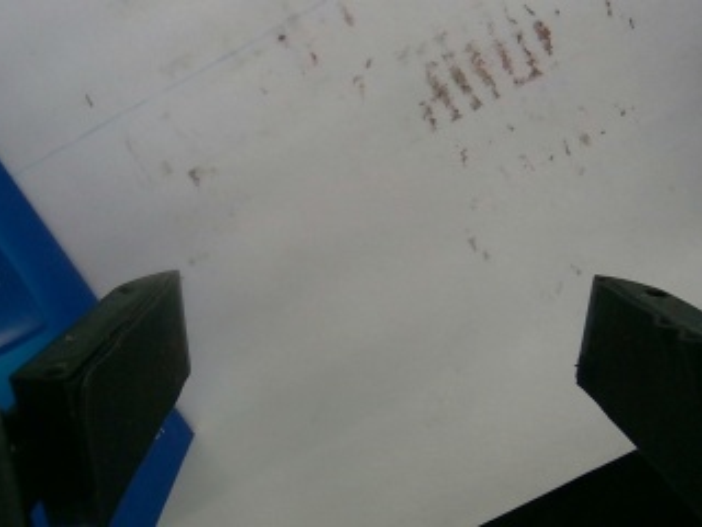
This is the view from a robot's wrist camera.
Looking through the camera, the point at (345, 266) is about 25 centimeters away.
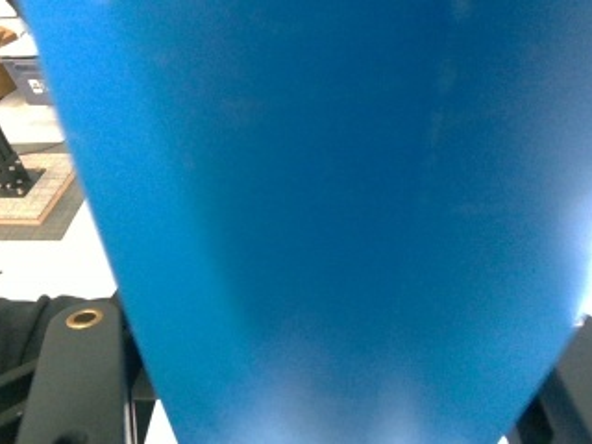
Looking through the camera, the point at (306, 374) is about 6 centimeters away.
